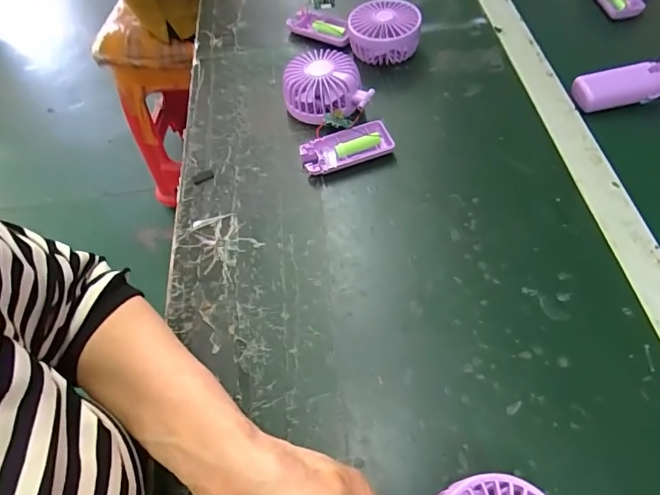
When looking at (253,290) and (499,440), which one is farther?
(253,290)

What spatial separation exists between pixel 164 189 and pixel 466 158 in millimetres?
1103

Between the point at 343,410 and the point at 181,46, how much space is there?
3.107 ft

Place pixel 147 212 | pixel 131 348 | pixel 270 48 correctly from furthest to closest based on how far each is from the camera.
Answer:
pixel 147 212, pixel 270 48, pixel 131 348

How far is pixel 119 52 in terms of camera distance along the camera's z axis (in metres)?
0.990

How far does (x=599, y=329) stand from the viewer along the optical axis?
1.099 ft

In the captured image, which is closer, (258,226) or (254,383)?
(254,383)

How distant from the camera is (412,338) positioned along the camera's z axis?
0.347 metres

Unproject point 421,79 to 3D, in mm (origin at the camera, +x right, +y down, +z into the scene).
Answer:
(113, -206, 525)

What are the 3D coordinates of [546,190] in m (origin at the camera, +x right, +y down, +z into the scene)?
(0.209, -0.055, 0.410)

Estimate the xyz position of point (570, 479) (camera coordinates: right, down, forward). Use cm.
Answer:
(16.2, 15.6, 28.6)

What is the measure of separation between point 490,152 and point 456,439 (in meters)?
0.283

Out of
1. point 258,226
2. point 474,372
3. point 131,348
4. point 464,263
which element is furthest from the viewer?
point 258,226

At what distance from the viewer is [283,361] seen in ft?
1.148

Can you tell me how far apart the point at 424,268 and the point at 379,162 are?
0.443 feet

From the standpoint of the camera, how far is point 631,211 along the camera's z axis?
391mm

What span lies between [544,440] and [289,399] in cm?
18.7

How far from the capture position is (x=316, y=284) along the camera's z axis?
0.385 meters

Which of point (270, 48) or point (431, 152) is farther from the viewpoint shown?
point (270, 48)

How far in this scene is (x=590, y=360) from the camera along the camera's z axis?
32.4 centimetres

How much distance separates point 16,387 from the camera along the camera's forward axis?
20.4cm

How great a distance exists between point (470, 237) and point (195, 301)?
0.256m

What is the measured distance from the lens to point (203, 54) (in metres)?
0.588
